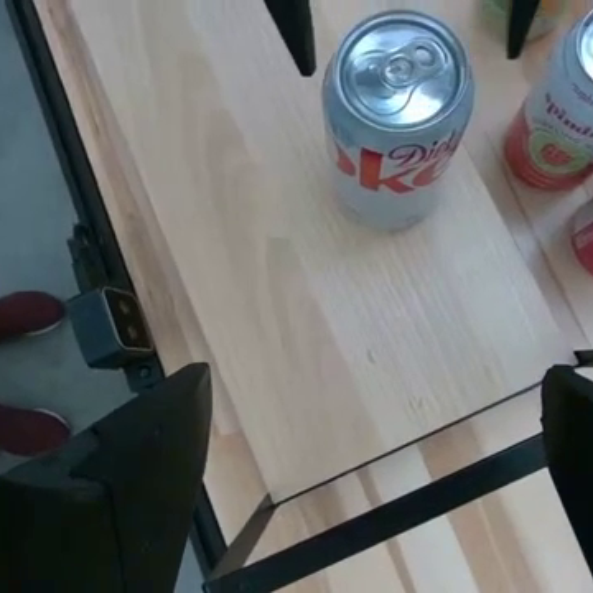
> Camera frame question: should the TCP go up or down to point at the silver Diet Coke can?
Up
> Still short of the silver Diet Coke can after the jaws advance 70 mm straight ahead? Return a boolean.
True
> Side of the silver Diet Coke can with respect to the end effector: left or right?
Right
